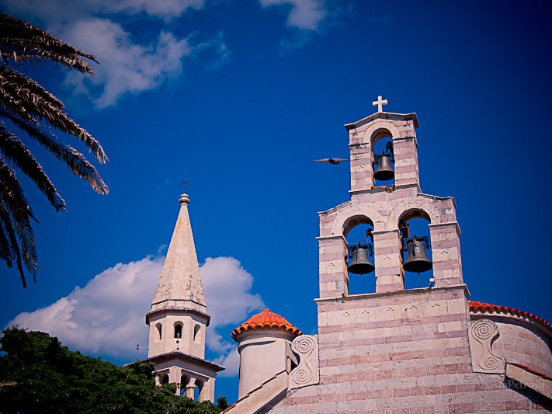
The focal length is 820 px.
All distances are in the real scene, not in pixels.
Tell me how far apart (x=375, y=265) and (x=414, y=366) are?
9.42 ft

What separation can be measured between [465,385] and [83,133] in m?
10.5

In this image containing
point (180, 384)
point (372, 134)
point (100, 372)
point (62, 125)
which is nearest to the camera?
point (62, 125)

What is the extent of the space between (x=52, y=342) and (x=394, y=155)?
44.8 ft

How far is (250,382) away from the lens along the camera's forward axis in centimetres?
2477

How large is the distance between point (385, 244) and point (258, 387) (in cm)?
483

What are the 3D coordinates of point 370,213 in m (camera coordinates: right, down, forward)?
(2.47, 0.16, 21.39)

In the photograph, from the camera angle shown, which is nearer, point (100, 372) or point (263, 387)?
point (263, 387)

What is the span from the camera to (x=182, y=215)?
48.8 meters

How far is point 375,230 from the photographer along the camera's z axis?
21.2 meters

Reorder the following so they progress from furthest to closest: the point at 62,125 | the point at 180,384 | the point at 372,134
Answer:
1. the point at 180,384
2. the point at 372,134
3. the point at 62,125

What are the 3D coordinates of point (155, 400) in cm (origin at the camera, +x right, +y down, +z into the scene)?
(-423, 680, 2871)

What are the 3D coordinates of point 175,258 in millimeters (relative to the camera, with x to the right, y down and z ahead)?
(-5697, 2915, 46431)

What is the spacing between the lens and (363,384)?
1926cm

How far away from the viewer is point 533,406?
58.1 feet

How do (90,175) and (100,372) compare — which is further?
(100,372)

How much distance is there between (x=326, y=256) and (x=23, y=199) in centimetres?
765

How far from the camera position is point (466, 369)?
18.7 metres

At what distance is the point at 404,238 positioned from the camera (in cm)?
2133

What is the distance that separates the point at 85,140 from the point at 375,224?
7.64 m

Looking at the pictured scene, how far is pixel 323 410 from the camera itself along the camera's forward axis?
19203mm

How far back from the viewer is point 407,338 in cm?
1948

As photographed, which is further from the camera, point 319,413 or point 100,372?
point 100,372
